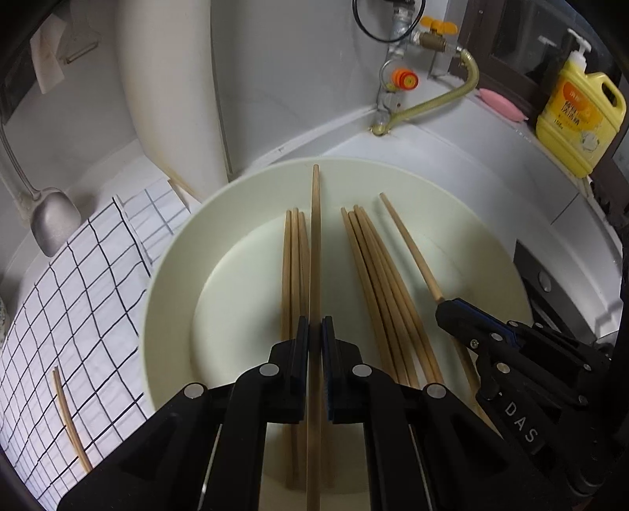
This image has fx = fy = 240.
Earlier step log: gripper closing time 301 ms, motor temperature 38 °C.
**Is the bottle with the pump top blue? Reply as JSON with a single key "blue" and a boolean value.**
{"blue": false}

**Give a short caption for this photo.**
Gripper holding a chopstick over a basin

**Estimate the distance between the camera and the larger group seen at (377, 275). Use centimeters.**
20.3 cm.

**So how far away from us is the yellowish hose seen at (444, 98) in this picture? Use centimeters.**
25.2 cm.

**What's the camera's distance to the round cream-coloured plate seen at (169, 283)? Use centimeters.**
14.6 cm.

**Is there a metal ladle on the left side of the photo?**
Yes, there is

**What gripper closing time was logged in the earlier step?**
301 ms

